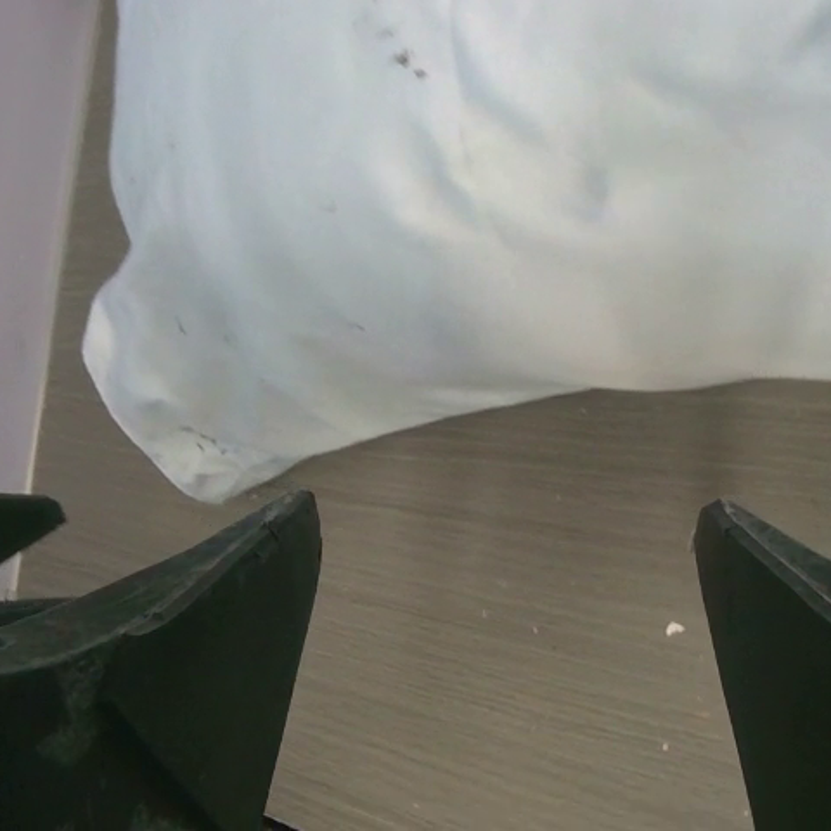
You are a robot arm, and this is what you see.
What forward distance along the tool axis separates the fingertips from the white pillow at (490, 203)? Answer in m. Roughly 0.156 meters.
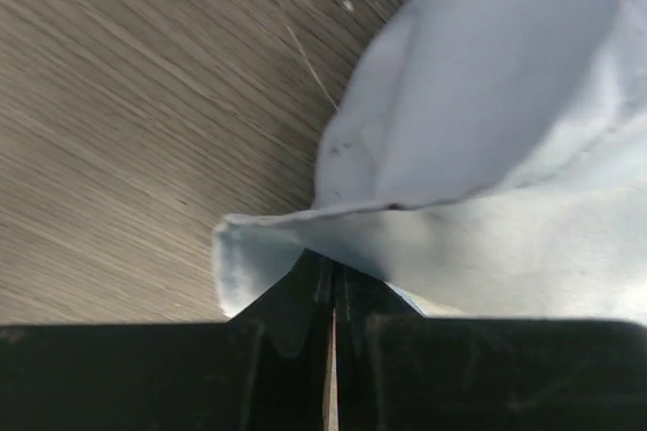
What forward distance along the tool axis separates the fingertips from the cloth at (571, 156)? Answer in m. Roughly 0.029 meters.
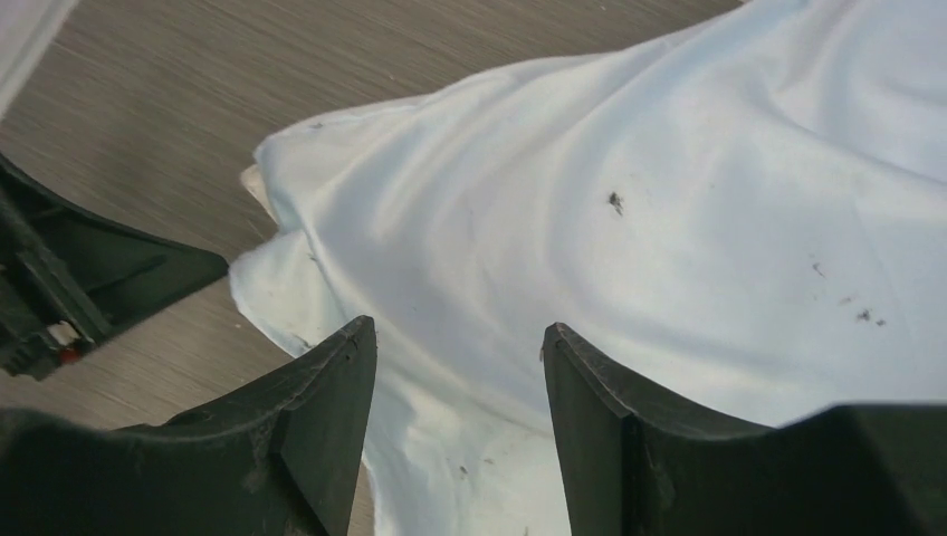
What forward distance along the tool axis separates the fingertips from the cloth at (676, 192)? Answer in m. Roughly 0.128 meters.
